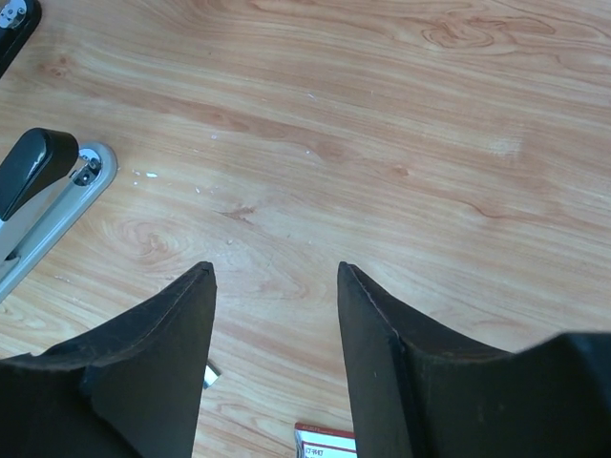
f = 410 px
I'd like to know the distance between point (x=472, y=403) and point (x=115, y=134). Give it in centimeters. They're about 31.1 centimeters apart.
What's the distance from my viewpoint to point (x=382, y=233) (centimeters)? Point (x=382, y=233) sits about 27.3 centimeters away.
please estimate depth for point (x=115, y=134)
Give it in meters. Looks like 0.299 meters.
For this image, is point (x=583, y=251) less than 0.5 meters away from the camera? Yes.
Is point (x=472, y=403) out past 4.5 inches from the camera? No.
